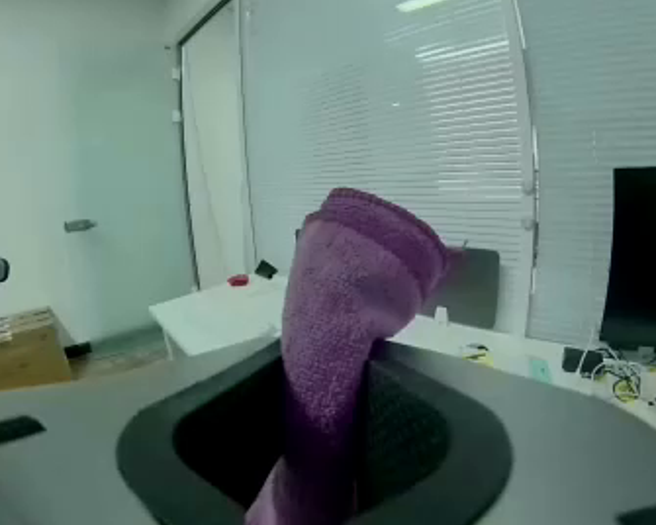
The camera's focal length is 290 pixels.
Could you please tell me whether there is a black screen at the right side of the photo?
Yes, there is a black screen at the right side.
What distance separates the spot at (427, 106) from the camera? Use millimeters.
About 762 millimeters.
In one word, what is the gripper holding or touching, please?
Cloth
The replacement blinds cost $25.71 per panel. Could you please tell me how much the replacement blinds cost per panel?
$25.71 per panel
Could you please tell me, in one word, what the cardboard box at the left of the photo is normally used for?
Storage
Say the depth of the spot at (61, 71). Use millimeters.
About 1369 millimeters.
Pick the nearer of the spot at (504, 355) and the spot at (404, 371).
The spot at (404, 371).
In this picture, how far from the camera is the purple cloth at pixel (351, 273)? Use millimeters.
About 96 millimeters.
